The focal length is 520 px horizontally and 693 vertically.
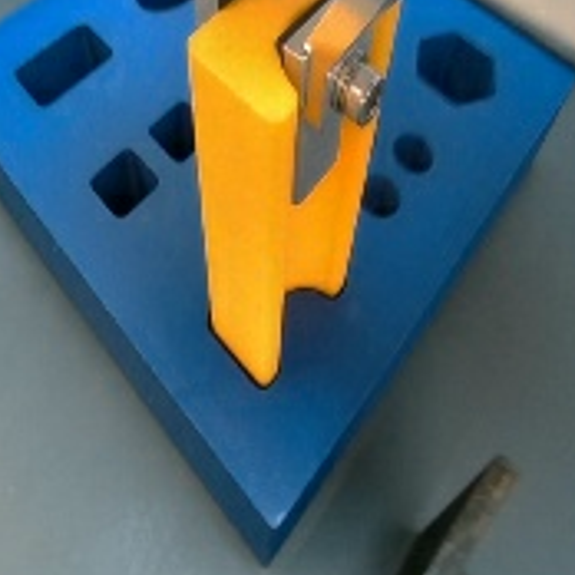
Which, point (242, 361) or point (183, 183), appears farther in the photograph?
point (183, 183)

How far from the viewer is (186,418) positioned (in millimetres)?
178

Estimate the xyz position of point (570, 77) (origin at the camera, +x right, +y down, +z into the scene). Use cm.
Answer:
(14.2, -8.0, 26.6)

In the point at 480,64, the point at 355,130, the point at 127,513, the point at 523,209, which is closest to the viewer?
the point at 355,130

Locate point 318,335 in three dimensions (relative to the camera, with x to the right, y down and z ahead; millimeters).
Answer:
(11, 13, 194)

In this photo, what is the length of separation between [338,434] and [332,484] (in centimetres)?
4.9

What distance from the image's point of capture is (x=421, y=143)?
0.789 ft

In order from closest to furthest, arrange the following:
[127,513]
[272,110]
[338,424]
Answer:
1. [272,110]
2. [338,424]
3. [127,513]

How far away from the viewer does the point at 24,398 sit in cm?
22.3

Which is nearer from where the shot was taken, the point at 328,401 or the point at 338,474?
the point at 328,401

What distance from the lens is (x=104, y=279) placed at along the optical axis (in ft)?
0.636

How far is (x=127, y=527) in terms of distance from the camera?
0.207 metres

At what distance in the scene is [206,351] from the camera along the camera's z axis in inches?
7.34

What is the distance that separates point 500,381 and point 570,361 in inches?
1.46

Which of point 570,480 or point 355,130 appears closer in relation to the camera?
point 355,130

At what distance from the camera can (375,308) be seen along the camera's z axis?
0.659ft

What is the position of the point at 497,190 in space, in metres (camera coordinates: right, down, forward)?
(0.091, -0.032, 0.231)

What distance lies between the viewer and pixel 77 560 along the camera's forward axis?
20.0cm

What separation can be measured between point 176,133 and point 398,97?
0.108 meters

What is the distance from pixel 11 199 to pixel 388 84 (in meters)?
0.185

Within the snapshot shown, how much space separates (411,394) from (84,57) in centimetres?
21.1

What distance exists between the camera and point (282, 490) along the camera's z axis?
170 millimetres

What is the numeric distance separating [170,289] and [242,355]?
36 mm
